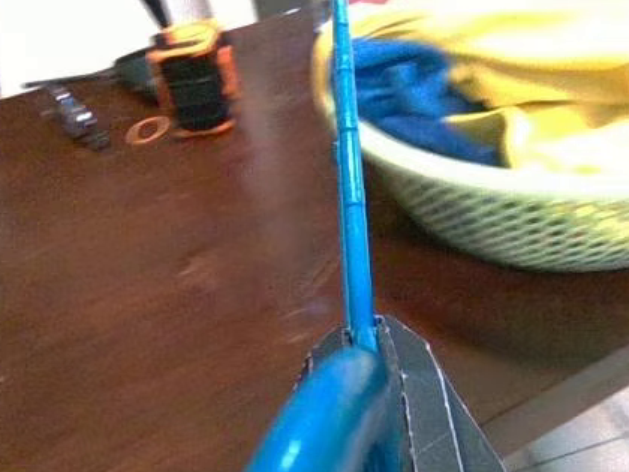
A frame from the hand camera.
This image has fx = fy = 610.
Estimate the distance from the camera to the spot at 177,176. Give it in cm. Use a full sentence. The distance from the camera to the spot at 177,176 is 48.0 centimeters.
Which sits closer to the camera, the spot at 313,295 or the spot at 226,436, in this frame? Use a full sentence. Checking the spot at 313,295 against the spot at 226,436, the one with less depth is the spot at 226,436.
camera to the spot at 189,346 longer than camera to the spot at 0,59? no
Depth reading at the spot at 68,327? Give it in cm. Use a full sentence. The picture puts the spot at 68,327 at a depth of 36.2 centimeters.
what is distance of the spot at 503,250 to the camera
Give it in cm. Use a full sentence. The z-distance from the camera to the spot at 503,250 is 32.0 centimeters.
